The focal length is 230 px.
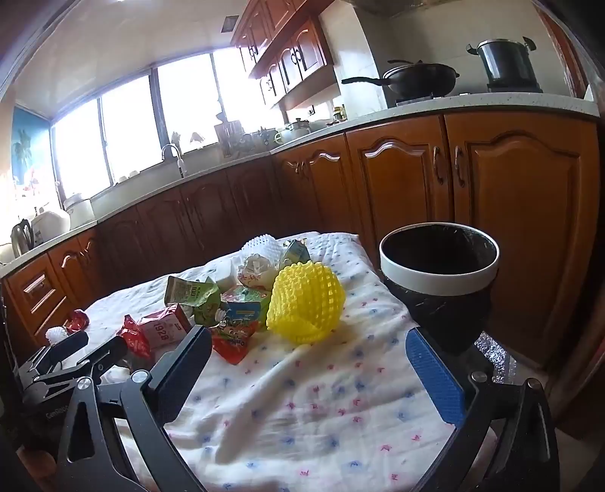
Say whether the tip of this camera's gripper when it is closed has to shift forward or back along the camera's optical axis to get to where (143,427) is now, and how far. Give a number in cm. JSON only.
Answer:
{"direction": "back", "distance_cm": 8.9}

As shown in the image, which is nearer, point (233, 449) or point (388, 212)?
point (233, 449)

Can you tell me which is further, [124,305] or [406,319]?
[124,305]

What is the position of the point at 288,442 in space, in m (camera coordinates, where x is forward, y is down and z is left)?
(0.144, 0.146, 0.015)

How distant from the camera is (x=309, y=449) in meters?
0.135

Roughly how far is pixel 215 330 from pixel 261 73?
2.343 m

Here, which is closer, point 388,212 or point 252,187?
point 388,212

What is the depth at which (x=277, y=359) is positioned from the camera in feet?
0.758

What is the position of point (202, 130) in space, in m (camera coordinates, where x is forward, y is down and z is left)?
(1.782, -1.214, 0.980)

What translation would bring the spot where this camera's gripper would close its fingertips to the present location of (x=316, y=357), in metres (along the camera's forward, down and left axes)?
(0.093, 0.062, -0.009)

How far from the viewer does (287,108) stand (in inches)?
80.16

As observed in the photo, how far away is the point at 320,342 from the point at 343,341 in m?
0.024

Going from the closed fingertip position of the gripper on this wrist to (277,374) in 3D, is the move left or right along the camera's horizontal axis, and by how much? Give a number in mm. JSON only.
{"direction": "left", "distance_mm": 29}

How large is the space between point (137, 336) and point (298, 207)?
1.359 m

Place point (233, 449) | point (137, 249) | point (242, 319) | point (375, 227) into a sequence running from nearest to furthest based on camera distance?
point (233, 449)
point (242, 319)
point (375, 227)
point (137, 249)

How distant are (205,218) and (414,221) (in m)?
1.337

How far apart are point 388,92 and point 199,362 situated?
4.010ft

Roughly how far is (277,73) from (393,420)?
7.055 feet

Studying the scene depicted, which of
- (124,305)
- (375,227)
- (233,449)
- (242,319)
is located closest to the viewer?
(233,449)

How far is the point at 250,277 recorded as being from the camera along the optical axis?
31.6 centimetres

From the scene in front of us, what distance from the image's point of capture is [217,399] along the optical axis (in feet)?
0.637

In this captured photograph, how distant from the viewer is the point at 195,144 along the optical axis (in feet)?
5.794

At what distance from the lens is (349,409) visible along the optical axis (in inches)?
6.38

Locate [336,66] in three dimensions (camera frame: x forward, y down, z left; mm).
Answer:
(1004, -1128, -173)

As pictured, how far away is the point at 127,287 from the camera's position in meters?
1.322

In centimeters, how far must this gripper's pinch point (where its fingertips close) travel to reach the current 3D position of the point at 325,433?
10.3

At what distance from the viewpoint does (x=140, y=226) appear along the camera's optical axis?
129.5 cm
